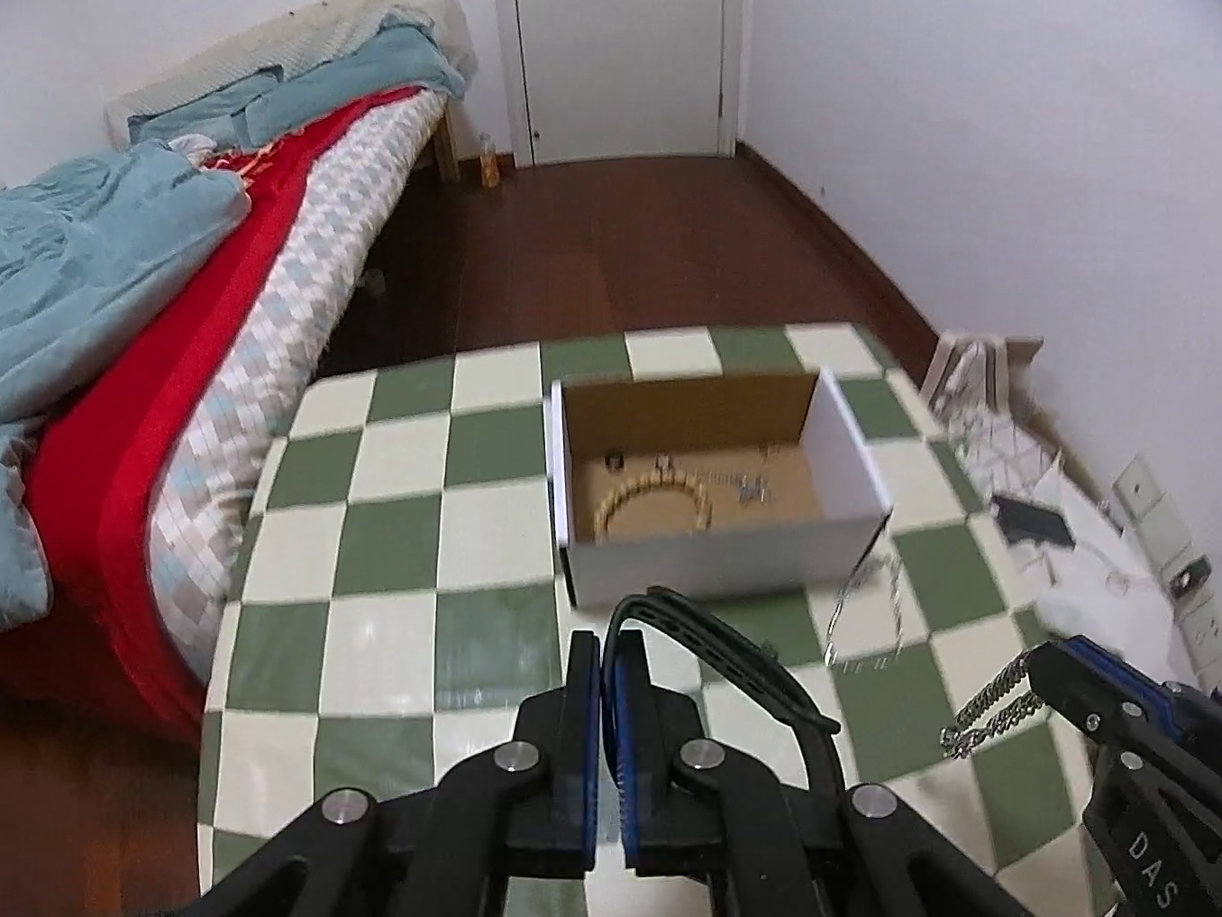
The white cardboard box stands seven centimetres high.
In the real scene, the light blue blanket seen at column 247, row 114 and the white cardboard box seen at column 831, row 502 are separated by two hundred fifteen centimetres, point to point.
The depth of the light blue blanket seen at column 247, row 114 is one hundred twenty-eight centimetres.
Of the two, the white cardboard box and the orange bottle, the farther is the orange bottle.
